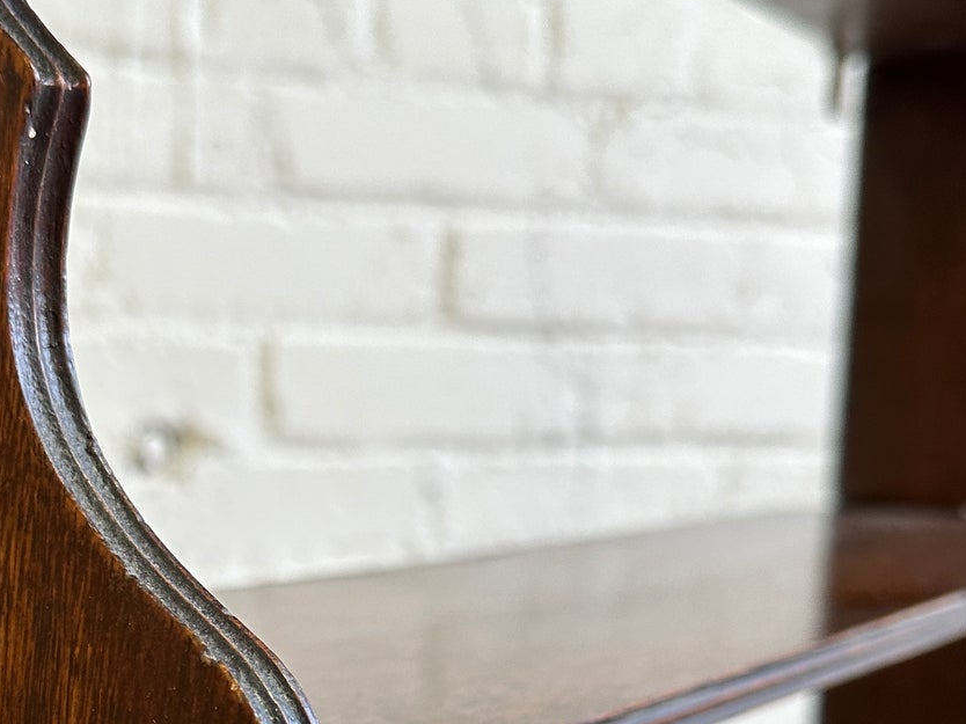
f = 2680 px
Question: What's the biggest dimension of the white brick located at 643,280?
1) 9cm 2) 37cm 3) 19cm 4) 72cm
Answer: 3)

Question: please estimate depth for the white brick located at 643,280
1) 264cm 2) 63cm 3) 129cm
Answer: 3)

